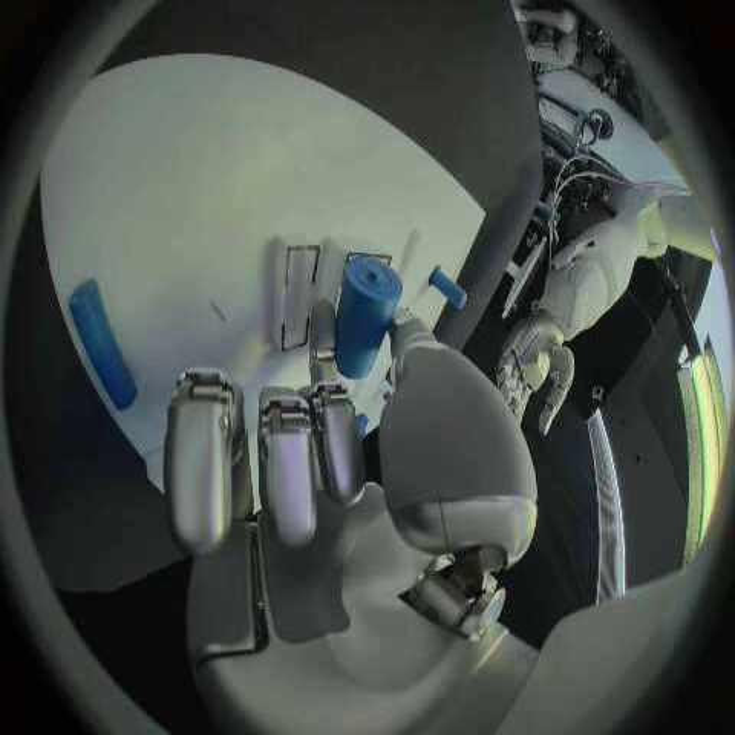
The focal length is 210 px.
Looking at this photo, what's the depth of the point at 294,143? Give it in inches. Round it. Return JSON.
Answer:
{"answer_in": 3}
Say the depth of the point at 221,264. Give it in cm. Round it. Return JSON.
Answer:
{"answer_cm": 8}
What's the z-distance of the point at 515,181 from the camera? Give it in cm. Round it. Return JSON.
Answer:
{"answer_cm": 23}
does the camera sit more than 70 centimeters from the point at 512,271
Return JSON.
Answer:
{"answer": true}
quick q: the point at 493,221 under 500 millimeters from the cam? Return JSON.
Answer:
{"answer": true}
